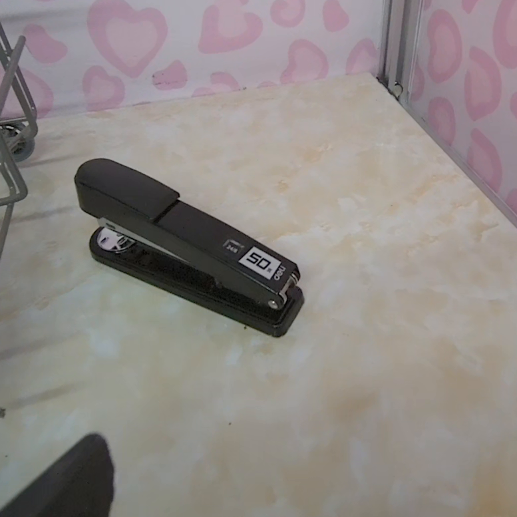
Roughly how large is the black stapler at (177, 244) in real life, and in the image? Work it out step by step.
True size ≈ 14.7 cm
Edges: (78, 197), (302, 303)
Size in the image = sqrt((302 - 78)^2 + (303 - 197)^2) = 248 px
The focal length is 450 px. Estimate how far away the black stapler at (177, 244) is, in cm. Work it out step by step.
Distance = focal length * true size / size in the image = 450 * 14.7 / 248 = 26.7 cm
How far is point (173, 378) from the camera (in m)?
0.235
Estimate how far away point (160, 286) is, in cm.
27.8
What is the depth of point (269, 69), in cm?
52.1
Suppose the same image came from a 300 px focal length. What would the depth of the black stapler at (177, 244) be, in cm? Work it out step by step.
Distance = focal length * true size / size in the image = 300 * 14.7 / 248 = 17.8 cm
